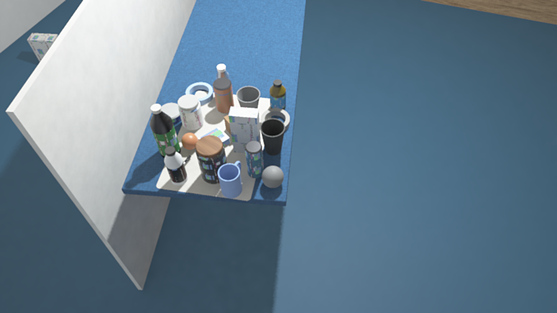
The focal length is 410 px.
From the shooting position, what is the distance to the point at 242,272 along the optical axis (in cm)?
209.0

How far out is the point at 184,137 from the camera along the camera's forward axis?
1390mm

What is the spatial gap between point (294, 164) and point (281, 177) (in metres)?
1.22

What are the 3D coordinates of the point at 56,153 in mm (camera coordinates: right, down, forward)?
(-674, -9, 1261)

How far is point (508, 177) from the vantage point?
7.985 ft

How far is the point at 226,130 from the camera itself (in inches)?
58.33

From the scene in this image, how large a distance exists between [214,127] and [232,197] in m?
0.31

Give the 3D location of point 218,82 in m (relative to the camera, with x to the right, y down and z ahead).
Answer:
(-0.211, -0.261, 1.458)

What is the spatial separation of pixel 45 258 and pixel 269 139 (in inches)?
60.90

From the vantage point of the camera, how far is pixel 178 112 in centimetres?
149.1

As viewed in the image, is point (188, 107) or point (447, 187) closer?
point (188, 107)

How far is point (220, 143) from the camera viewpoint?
1.25 metres

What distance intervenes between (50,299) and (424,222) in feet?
6.38

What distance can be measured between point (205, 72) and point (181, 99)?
11.64 inches

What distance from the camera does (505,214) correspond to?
7.486 feet

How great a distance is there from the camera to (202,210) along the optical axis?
231.4cm

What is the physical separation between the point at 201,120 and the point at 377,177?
4.335 feet

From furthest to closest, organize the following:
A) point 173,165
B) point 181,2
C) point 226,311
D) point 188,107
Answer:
point 181,2 → point 226,311 → point 188,107 → point 173,165

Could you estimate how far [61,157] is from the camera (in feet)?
4.23

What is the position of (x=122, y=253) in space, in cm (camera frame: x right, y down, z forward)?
(-66.8, 41.8, 178.1)

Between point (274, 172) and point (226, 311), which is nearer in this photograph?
point (274, 172)

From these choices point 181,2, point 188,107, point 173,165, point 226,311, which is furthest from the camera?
point 181,2

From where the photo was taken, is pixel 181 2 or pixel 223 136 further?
pixel 181 2
